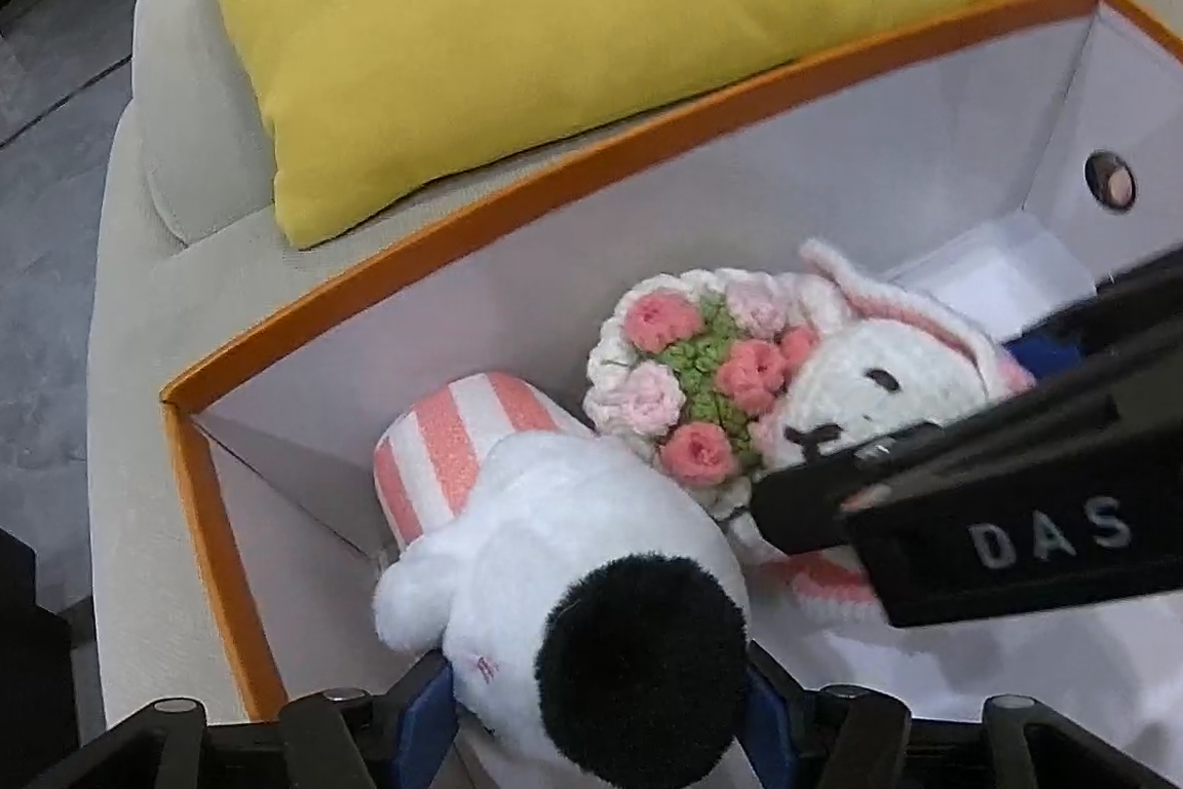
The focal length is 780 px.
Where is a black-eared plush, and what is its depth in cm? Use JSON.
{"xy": [643, 660], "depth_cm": 11.8}
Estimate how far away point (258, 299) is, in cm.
34.4
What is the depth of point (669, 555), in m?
0.12
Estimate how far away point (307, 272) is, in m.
0.34
